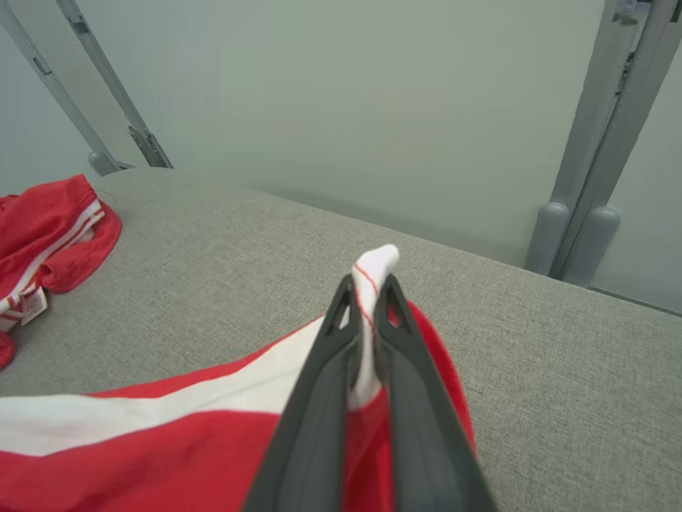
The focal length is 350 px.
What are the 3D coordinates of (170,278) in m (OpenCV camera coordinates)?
(-0.139, 0.018, 0.290)

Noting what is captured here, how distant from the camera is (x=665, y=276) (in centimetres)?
44.1

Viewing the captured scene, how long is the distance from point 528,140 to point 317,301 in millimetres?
333

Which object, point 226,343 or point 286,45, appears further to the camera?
point 286,45

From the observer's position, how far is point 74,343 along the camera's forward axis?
0.855 feet

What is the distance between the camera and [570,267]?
1.651ft

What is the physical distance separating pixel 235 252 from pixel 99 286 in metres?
0.118

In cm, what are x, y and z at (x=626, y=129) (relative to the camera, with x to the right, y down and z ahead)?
(30.3, -13.4, 34.9)

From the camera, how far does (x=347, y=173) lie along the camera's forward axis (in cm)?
59.3

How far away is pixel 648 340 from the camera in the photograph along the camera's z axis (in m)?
0.199

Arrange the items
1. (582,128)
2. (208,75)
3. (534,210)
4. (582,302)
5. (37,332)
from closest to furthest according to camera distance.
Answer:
(582,302)
(37,332)
(582,128)
(534,210)
(208,75)

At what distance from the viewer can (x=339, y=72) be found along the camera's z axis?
462 mm

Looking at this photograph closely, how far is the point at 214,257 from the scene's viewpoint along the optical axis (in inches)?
11.81

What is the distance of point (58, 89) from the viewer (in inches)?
25.80

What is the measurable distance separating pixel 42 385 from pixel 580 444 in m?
0.332

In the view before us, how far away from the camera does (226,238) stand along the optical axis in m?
0.317

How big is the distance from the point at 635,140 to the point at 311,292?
380 mm

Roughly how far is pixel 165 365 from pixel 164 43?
0.579 meters

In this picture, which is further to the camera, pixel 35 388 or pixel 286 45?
pixel 286 45

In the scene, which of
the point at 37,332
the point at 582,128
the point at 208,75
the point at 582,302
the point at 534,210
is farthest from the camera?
the point at 208,75

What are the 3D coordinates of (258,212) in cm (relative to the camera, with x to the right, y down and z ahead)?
(-8.0, -4.3, 34.6)

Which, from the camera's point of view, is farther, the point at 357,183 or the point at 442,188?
the point at 357,183

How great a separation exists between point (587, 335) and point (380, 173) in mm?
404
